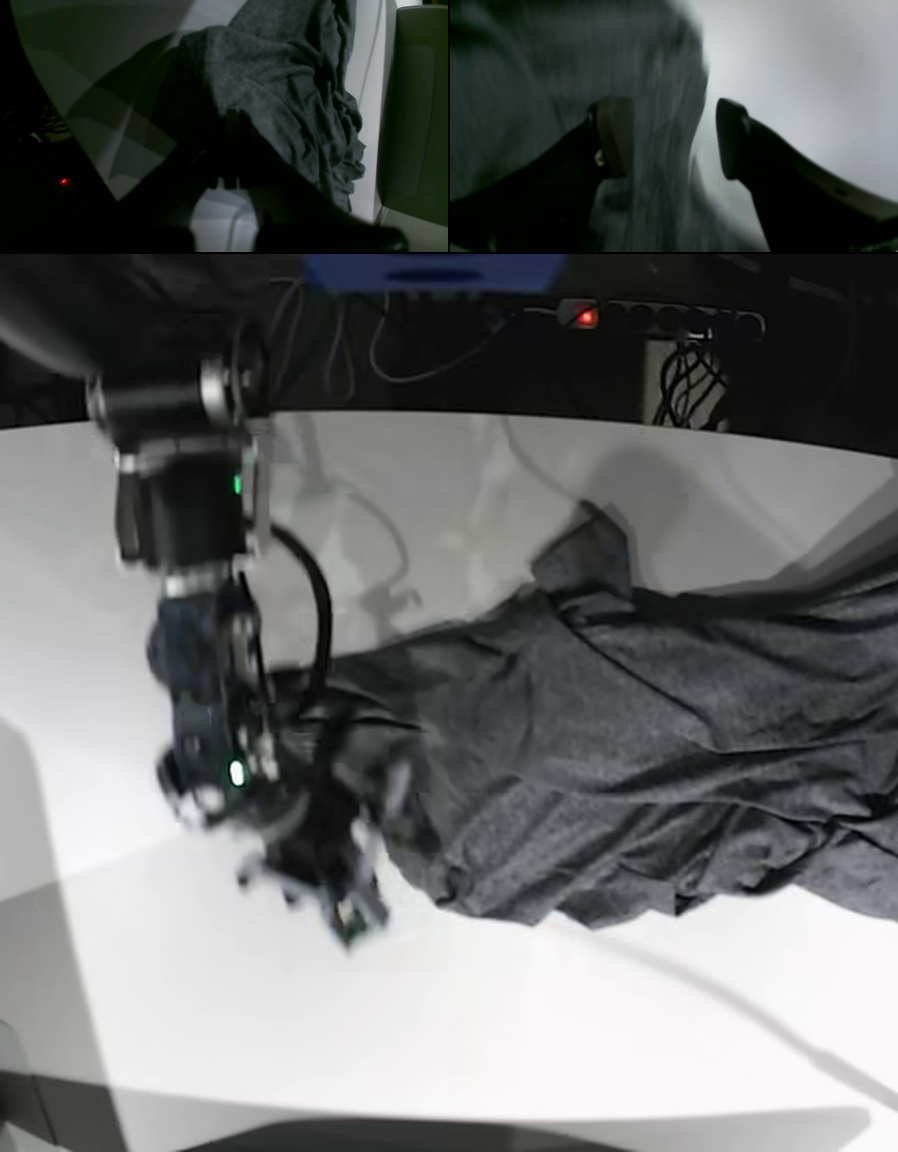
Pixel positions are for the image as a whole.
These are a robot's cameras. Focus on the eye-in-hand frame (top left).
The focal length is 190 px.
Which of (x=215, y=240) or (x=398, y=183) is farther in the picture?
(x=398, y=183)

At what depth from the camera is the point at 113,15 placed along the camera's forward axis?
117mm

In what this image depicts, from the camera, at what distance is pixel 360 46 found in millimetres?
383

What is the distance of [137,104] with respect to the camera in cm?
13.4

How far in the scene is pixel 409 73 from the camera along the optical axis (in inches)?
21.92

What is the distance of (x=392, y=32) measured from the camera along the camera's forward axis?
0.517m

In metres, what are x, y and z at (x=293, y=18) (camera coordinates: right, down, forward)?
(0.074, -0.124, 0.215)

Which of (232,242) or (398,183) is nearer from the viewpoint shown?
(232,242)

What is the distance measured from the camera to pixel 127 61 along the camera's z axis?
0.412 ft

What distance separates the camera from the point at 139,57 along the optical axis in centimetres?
13.0

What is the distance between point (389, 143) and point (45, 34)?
0.883m

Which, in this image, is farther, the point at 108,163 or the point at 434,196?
the point at 434,196

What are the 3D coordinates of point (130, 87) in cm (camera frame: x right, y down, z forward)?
(-6.6, -2.8, 12.9)

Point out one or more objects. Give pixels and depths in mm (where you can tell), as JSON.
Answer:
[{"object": "grey box", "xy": [413, 122], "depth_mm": 594}, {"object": "t-shirt", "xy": [272, 87]}]

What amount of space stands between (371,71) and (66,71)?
562 millimetres

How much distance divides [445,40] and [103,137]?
2.531 ft

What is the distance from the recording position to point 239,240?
225mm

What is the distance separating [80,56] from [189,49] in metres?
0.068
